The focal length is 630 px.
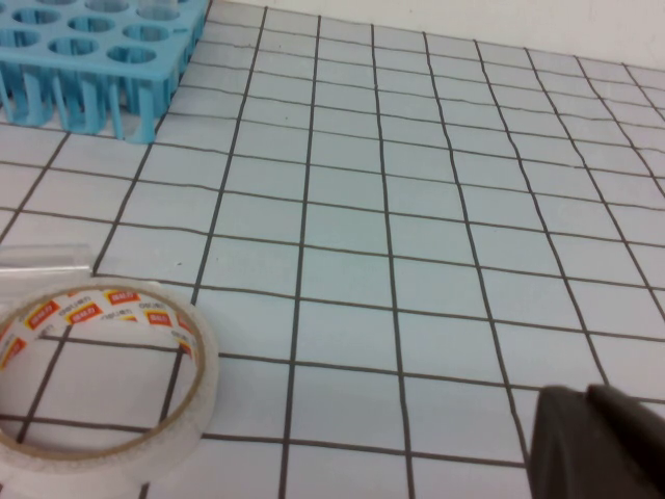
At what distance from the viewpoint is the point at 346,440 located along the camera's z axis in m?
0.267

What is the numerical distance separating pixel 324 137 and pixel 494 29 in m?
0.279

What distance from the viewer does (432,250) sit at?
1.222 ft

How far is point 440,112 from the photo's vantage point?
0.502 metres

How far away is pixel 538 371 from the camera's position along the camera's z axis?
315mm

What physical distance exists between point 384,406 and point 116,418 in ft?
0.376

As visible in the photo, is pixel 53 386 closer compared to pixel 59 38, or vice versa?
pixel 53 386

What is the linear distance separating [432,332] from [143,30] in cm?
27.4

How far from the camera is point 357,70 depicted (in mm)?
534

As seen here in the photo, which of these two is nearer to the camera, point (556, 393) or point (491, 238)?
point (556, 393)

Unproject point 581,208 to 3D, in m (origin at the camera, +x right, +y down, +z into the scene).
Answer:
(0.176, -0.033, 0.432)

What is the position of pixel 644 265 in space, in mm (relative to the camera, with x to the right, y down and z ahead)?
(200, 6, 396)

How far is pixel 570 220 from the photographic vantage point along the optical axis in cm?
41.9

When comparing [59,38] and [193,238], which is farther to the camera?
[59,38]

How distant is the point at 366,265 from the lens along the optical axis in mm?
352

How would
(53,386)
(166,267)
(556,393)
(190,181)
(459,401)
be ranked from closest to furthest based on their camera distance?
1. (556,393)
2. (53,386)
3. (459,401)
4. (166,267)
5. (190,181)

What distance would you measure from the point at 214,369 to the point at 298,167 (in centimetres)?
19.2

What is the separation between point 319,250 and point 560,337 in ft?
0.452

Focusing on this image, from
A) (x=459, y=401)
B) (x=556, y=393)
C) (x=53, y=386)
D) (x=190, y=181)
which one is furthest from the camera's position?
(x=190, y=181)

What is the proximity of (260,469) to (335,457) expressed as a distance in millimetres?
31

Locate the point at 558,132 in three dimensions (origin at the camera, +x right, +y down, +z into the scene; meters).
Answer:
(0.189, -0.100, 0.510)

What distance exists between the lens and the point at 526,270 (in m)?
0.373

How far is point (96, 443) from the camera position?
9.66 inches
